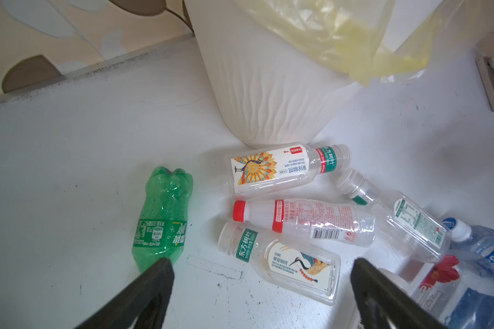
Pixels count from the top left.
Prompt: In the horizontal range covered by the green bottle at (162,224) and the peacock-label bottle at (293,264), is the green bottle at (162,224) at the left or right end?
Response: left

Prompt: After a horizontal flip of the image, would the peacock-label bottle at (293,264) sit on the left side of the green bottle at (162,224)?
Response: yes

